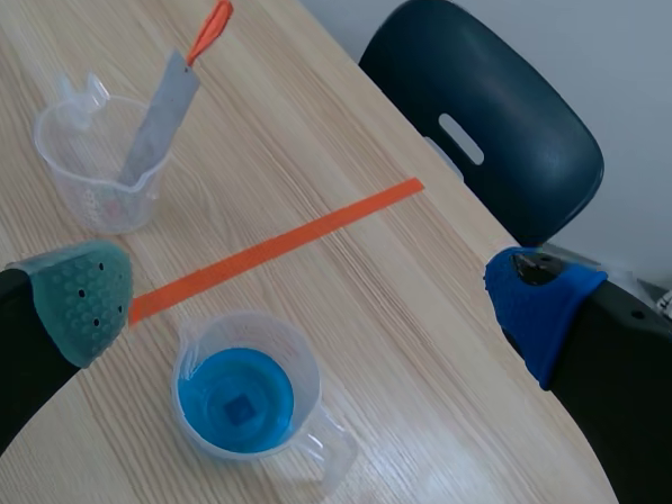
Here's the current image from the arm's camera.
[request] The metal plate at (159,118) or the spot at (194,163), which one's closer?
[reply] metal plate at (159,118)
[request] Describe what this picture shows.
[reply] Two clear plastic jugs, one with blue liquid and one with a flat grey strip in it, stand on either side of a line of orange tape, with gripper fingers at the left and right edges and a dark chair behind.
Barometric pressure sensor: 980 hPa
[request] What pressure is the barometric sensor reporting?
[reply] 980 hPa
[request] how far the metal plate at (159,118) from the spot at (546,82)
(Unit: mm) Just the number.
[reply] 564
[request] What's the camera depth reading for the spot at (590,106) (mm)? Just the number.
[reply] 1204
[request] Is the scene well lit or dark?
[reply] Well lit
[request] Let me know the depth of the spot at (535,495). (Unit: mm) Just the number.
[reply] 394
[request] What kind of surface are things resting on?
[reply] A light wood-grain table
